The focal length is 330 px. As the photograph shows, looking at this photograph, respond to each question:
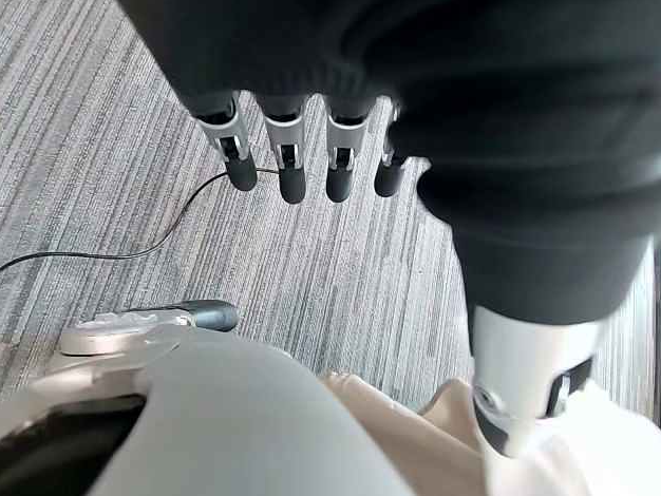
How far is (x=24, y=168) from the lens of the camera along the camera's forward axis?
0.581m

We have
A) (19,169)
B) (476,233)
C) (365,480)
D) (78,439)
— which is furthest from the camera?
(19,169)

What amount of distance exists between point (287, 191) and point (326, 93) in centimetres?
10.8

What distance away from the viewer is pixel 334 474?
10.7 centimetres

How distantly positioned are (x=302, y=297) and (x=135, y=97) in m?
0.522

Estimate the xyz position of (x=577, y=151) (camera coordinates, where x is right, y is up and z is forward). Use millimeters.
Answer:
(42, 16, 56)

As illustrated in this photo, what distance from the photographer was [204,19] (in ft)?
0.215

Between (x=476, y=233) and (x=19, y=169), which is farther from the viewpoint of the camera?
(x=19, y=169)

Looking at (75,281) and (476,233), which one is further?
(75,281)

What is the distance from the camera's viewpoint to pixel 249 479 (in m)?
0.100

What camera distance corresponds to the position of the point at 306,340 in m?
0.768

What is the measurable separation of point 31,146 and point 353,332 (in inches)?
28.92

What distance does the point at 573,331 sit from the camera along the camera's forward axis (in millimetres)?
83

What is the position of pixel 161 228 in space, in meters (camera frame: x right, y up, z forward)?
(-0.329, 0.037, 0.659)

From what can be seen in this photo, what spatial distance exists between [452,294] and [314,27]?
1.087 metres

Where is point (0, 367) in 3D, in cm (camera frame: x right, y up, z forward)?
(-53.1, -19.4, 53.2)

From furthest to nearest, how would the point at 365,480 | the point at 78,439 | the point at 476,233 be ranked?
the point at 78,439, the point at 365,480, the point at 476,233

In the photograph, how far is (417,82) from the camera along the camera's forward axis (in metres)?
0.063

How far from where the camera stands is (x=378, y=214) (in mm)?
932

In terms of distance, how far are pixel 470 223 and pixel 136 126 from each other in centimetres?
75.3

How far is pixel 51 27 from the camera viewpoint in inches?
24.80

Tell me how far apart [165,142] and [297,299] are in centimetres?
42.1

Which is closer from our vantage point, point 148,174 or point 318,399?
point 318,399
